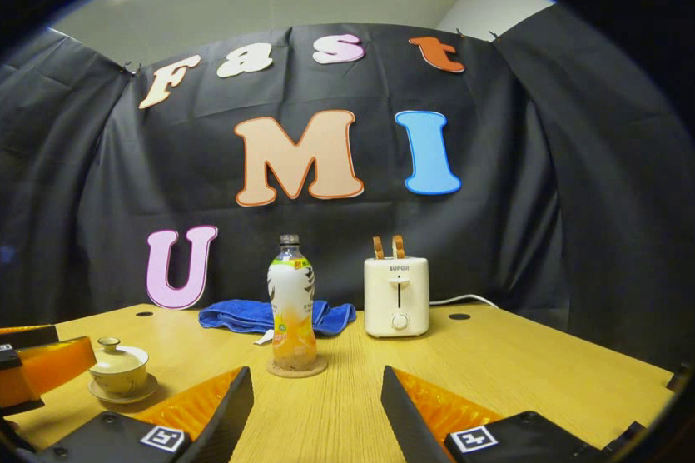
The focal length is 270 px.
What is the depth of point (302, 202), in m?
0.729
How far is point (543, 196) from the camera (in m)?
0.556
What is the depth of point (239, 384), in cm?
12.0
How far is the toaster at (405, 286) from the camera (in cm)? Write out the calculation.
Actual span ≈ 12.1 cm
Opposite edges: (364, 286), (429, 286)
Apparent span = 429 - 364 = 65 px
Depth = focal length × actual span / apparent span = 270 × 12.1 / 65 = 50.3 cm
